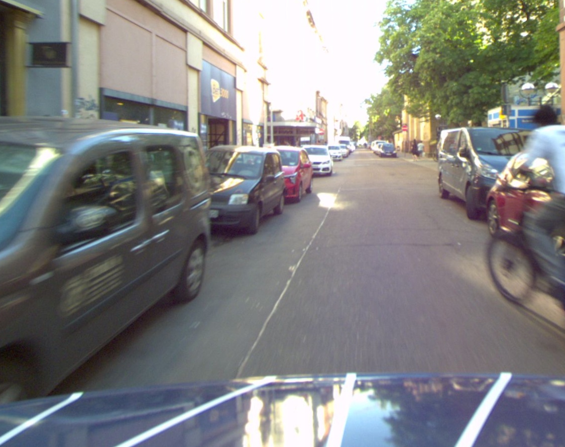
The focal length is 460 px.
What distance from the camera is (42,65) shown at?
7.51m

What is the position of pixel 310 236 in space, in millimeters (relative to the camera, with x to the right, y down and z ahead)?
(579, 212, 8516)

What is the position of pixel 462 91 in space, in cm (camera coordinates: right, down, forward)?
(977, -702, 2279)

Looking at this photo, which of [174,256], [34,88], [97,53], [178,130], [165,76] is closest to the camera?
[174,256]

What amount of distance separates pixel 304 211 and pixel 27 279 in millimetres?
9299

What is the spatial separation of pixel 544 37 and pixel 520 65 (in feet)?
11.1

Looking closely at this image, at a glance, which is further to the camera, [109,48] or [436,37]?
[436,37]

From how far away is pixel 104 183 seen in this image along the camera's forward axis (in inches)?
132

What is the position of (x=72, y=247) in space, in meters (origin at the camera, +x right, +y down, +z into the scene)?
(-1.10, 0.10, 2.73)

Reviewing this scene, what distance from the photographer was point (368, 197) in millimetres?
13641

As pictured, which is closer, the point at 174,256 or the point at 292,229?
the point at 174,256

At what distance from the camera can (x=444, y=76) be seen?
25.4m

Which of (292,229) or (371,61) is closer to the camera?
(292,229)

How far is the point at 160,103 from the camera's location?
12354 mm

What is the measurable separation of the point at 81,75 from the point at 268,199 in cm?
429

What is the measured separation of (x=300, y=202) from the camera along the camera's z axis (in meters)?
12.8

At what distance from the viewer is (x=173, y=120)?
14218 mm

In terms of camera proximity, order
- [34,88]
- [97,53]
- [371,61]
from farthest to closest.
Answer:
[371,61] > [97,53] > [34,88]

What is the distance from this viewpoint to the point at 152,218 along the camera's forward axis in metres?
4.57

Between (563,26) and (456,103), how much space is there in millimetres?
10494

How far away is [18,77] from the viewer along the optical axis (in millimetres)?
7465

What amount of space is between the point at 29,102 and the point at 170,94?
5.37m

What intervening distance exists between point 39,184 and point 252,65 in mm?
20743
